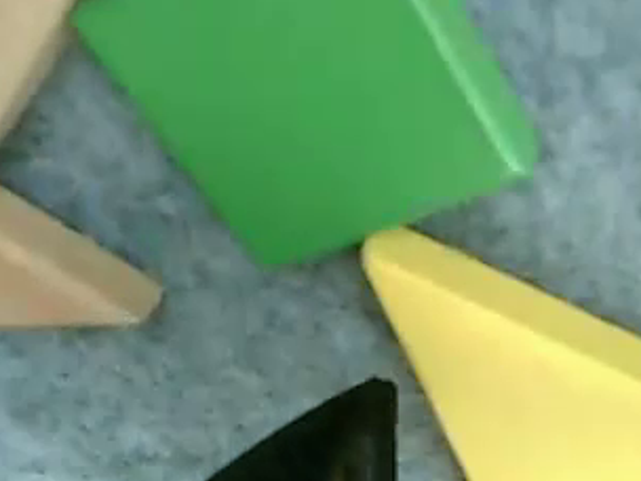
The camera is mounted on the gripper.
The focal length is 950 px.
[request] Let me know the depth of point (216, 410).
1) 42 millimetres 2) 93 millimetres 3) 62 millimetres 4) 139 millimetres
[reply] 4
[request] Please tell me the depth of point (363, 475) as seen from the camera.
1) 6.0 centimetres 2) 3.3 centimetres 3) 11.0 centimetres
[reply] 3
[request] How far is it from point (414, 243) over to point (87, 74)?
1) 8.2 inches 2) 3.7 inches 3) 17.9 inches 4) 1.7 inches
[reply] 4
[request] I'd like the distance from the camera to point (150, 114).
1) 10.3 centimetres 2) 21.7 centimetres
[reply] 1
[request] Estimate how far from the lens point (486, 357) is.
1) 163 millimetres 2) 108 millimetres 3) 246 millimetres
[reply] 2
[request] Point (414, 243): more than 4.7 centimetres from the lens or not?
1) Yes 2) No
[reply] 1
